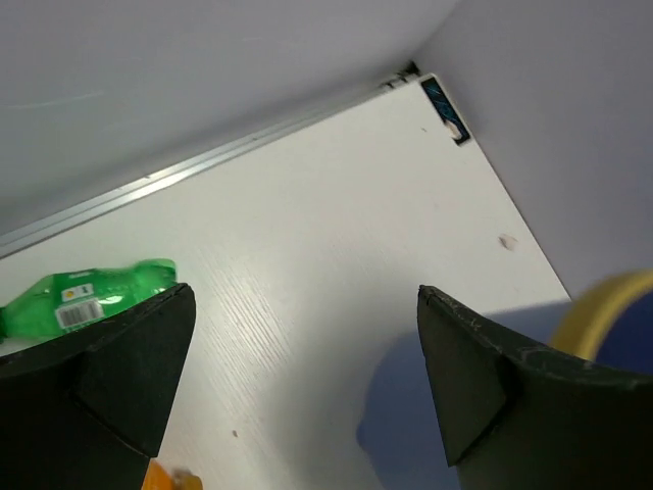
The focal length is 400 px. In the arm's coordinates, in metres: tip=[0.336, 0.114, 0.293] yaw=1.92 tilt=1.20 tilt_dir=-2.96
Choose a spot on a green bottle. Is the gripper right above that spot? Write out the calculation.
Green bottle: pixel (66, 301)
Spot straight below the gripper: (202, 337)
Gap right in the picture ≈ -0.115 m
Gap up in the picture ≈ 0.021 m
Picture right, in the arm's axes = (cos(yaw), sin(yaw)) = (cos(1.92), sin(1.92)) = (-0.342, 0.940)
Picture up, in the arm's axes = (-sin(yaw), cos(yaw)) = (-0.940, -0.342)
Move = gap right · picture right + gap up · picture up = -0.115 · (-0.342, 0.940) + 0.021 · (-0.940, -0.342) = (0.020, -0.115) m
Goal = tip + move = (0.336, 0.114) + (0.020, -0.115) = (0.356, -0.001) m
Length of the move = √(0.020² + (-0.115)²) = 0.117 m
Lined up (within 0.02 m)? 0.117 ≥ 0.02, so no
